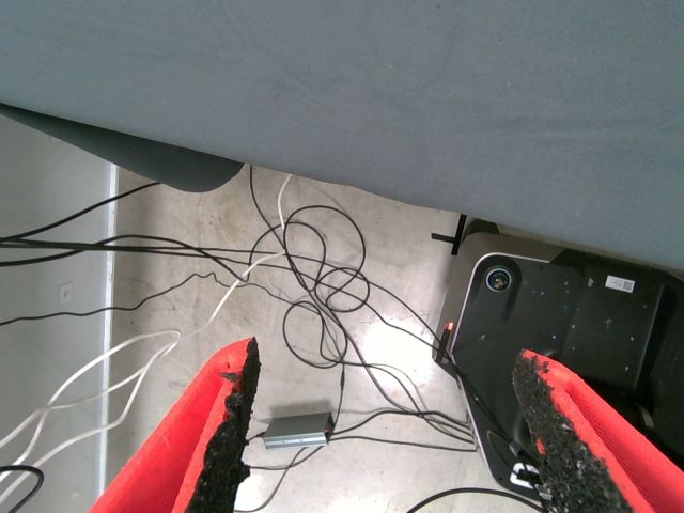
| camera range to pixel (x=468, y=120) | 23.3cm |
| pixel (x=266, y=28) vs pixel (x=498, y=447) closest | pixel (x=266, y=28) |
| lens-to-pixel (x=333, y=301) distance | 127.6cm |
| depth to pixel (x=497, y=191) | 24.0cm |
